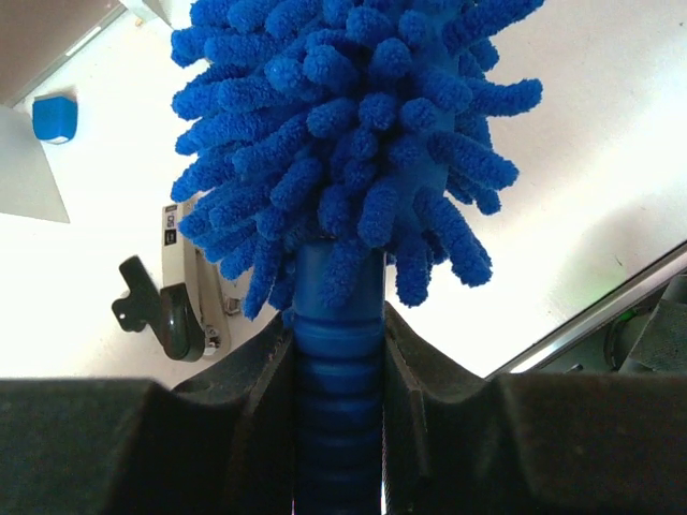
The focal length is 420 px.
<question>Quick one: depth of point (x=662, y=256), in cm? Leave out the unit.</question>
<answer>31.8</answer>
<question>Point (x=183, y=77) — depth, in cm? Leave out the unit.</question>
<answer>43.7</answer>
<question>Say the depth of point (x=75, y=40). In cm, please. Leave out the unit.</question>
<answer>46.5</answer>
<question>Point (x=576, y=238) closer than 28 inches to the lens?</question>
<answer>Yes</answer>
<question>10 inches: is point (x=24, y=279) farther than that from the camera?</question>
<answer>Yes</answer>
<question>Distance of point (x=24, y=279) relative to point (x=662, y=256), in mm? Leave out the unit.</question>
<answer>625</answer>
